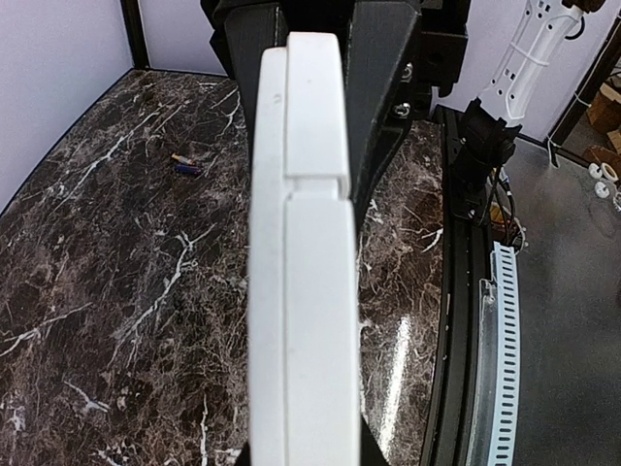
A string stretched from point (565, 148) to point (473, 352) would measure 630 millimetres.
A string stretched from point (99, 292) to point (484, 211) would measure 562 millimetres.
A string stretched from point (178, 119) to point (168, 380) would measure 442 millimetres.
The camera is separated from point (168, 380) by 319 millimetres.
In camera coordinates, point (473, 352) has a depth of 356 millimetres.
